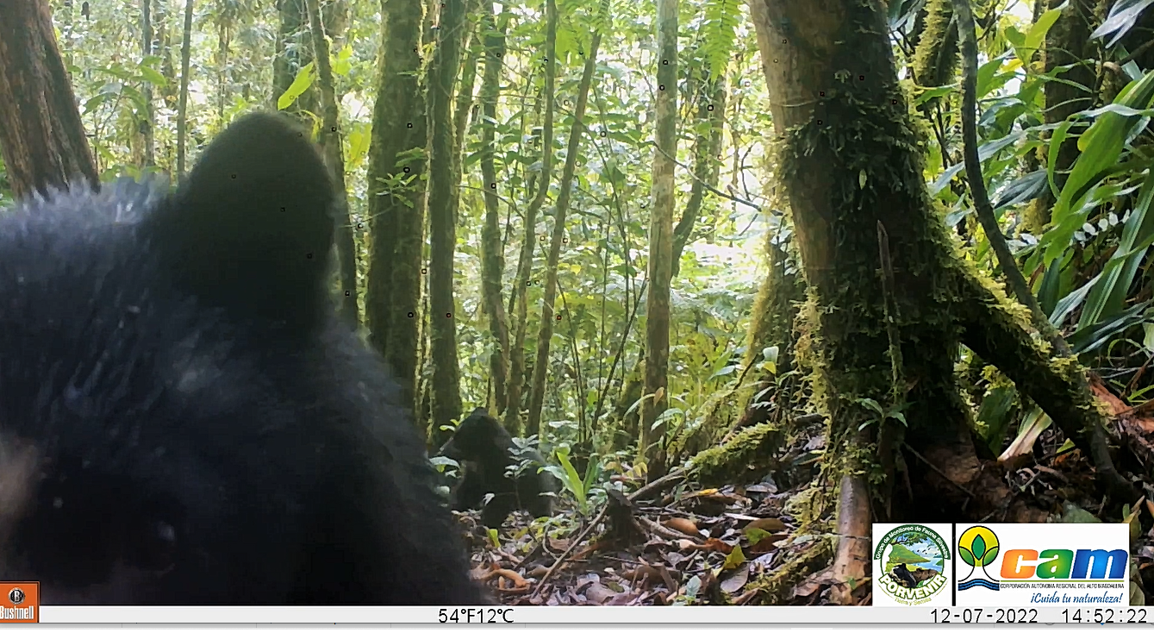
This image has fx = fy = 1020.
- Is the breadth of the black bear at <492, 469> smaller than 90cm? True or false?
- true
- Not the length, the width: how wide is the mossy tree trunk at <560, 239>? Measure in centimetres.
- 5cm
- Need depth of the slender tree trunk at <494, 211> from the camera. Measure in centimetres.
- 408cm
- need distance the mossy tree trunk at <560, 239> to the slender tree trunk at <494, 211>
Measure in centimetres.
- 29cm
